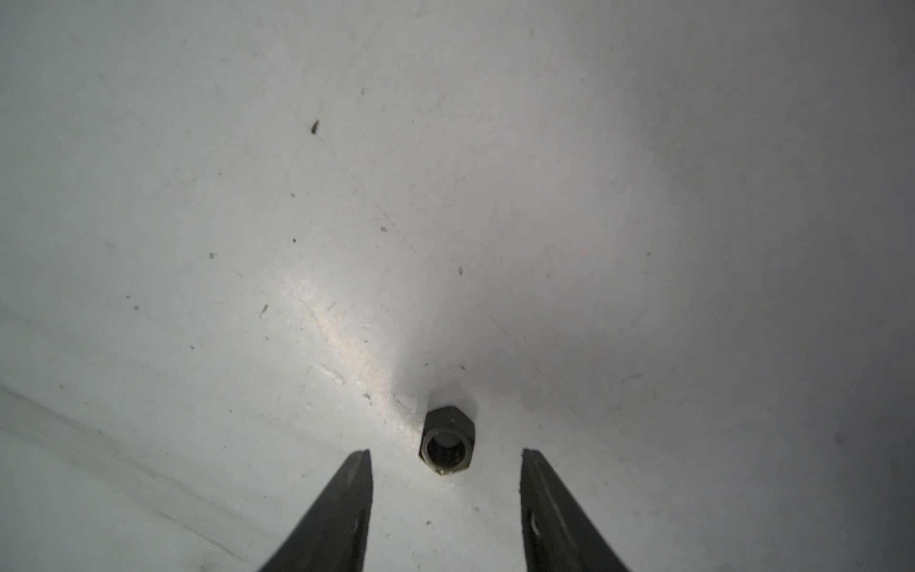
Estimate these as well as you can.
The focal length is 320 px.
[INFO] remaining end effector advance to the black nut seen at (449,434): 1.3 cm.
